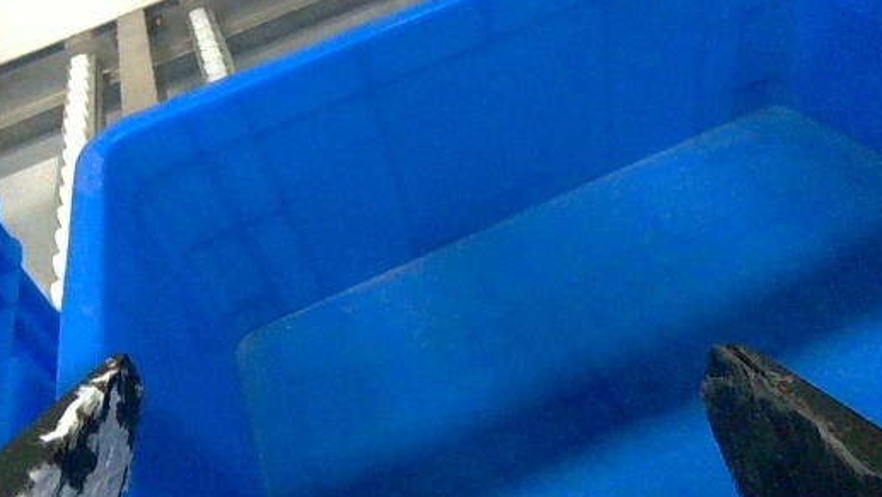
**Question:** How far does the TCP still need to travel forward to reach the level of the blue box at x=340, y=169 (inches)? Roughly is fine.
**Answer:** about 11 inches

**Question:** Am I to the right of the blue box at x=340, y=169, meaning I should slide left?
**Answer:** yes

